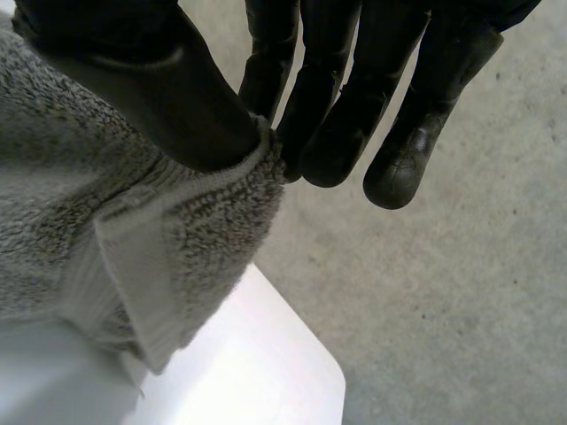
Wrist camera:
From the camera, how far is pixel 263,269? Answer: Approximately 77.5 centimeters
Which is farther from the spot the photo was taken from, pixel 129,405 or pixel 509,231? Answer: Pixel 509,231
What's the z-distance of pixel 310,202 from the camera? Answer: Approximately 73.0 centimeters
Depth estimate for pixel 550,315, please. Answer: Approximately 63.8 centimeters
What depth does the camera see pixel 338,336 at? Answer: Approximately 75.2 centimeters
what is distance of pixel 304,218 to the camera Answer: Approximately 73.8 centimeters
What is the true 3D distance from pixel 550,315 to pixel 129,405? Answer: Approximately 71.4 centimeters
